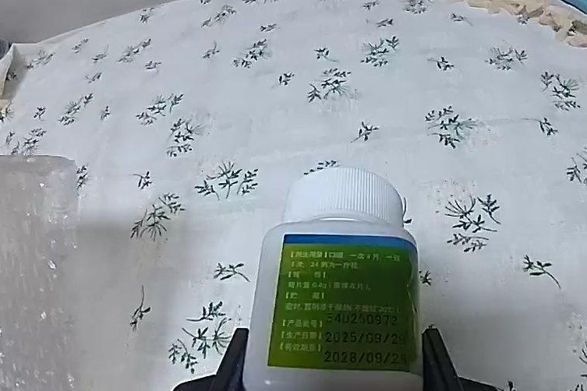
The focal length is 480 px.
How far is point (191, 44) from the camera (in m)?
0.465
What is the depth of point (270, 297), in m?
0.101
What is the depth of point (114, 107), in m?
0.421
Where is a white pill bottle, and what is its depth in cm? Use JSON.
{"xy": [330, 363], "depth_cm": 9.3}
